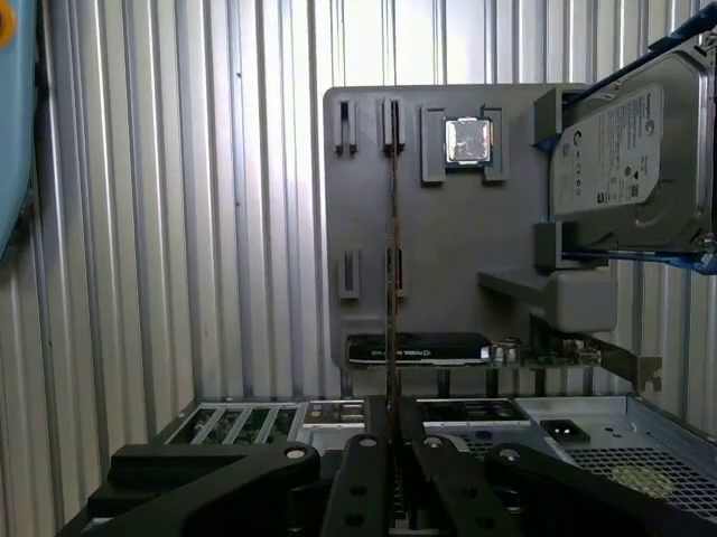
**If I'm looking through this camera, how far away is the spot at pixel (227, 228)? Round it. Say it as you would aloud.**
thirty-four centimetres

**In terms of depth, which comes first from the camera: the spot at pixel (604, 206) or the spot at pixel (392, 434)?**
the spot at pixel (392, 434)

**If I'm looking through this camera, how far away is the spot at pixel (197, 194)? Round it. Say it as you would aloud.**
thirty-four centimetres

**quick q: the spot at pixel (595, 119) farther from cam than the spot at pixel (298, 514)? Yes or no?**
yes

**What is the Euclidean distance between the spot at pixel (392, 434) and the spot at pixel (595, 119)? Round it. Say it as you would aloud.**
twenty-four centimetres

